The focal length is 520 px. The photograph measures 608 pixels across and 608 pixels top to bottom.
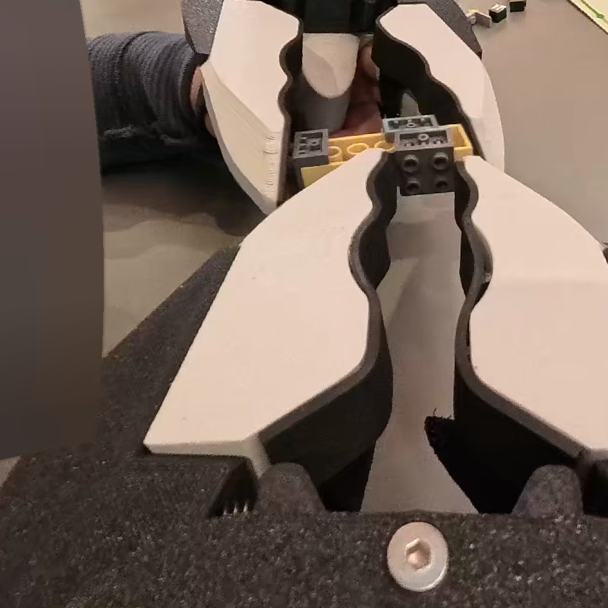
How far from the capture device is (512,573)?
51mm

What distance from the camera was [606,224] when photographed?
213 mm

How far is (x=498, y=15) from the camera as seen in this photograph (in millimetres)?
299

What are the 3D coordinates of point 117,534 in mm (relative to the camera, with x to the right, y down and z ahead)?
(-18, 22, 66)

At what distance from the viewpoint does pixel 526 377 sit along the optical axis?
0.069 metres

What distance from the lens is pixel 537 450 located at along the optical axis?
0.066 metres

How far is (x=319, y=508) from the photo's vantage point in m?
0.064

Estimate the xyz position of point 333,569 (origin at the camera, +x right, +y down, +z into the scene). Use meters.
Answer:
(0.004, 0.024, 0.055)

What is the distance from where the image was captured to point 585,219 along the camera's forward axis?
0.218 m

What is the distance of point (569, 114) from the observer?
0.819 feet

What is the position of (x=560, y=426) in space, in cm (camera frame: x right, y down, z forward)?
(3.2, 1.5, 6.4)

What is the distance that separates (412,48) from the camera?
164 millimetres
